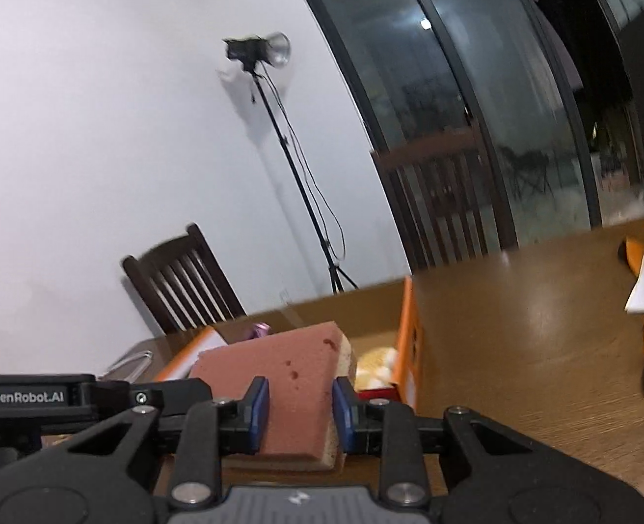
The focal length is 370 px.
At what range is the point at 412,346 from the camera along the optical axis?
34.8cm

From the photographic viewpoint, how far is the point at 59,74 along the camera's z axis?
0.833 m

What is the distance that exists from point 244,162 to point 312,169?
37.0 cm

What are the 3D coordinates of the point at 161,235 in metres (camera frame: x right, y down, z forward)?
(-0.538, -0.099, 1.149)

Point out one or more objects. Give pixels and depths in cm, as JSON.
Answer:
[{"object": "yellow plush", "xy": [373, 363], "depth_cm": 32.6}, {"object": "light stand", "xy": [302, 187], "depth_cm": 182.9}, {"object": "pink sponge", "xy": [285, 378], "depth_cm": 14.6}, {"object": "table", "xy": [521, 338], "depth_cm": 35.1}]

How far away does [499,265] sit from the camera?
546 mm

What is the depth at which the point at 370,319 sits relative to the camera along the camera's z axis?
0.487m

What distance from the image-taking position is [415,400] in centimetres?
32.0

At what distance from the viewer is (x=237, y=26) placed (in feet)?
5.739

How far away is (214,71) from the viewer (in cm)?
177.1

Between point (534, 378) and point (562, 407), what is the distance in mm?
50

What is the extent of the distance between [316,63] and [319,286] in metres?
1.283

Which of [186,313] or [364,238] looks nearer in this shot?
[186,313]

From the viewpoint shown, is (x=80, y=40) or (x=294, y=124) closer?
(x=80, y=40)

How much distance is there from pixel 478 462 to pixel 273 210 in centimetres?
195.9

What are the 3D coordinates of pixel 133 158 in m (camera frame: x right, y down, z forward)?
(-0.637, -0.372, 1.099)

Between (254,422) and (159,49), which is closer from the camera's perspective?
(254,422)

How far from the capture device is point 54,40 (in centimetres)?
81.1
